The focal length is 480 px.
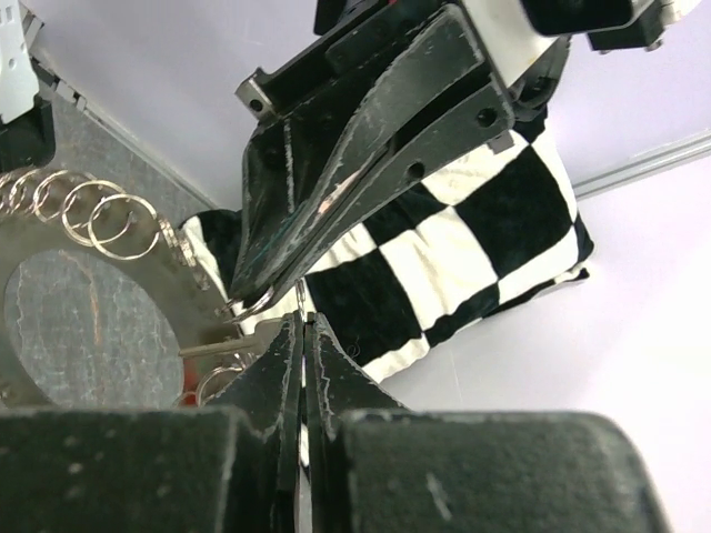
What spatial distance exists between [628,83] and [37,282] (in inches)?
33.14

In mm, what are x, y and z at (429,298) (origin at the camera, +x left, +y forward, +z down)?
(-108, 731, 47)

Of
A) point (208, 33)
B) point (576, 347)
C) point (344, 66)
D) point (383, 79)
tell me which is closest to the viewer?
point (383, 79)

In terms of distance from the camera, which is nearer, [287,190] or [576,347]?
[287,190]

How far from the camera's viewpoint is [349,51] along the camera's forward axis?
0.608ft

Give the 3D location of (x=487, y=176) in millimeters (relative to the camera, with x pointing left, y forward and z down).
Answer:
(-188, 714, -131)

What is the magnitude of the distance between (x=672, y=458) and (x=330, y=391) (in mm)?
805

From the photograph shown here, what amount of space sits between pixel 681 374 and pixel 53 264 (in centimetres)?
85.2

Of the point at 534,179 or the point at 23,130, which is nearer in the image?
the point at 23,130

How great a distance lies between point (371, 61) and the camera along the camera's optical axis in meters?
0.185

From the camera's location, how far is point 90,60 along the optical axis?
0.608 m

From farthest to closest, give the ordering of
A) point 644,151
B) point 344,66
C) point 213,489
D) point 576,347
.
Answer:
1. point 644,151
2. point 576,347
3. point 344,66
4. point 213,489

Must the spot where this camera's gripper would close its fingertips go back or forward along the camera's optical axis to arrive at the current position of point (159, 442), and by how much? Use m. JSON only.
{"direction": "back", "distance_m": 0.118}

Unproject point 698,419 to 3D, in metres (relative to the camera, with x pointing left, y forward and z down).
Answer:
(-0.478, 0.716, 0.215)

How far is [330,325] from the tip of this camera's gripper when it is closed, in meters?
0.552

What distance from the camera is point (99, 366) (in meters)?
0.481

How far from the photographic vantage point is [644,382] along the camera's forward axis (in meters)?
0.763

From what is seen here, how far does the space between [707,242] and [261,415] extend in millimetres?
931

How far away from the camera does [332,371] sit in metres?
0.095

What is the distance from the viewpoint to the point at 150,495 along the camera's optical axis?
0.095ft

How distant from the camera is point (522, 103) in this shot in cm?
25.8

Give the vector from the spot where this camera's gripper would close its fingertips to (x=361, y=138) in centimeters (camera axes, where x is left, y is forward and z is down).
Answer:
(-1.8, 2.3, -6.3)

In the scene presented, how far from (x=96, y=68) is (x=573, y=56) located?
66.3cm

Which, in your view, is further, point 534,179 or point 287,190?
point 534,179

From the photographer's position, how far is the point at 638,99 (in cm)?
78.7

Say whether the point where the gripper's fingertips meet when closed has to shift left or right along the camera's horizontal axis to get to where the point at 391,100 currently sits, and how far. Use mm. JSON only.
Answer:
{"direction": "right", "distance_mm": 28}

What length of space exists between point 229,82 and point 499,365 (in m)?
0.642
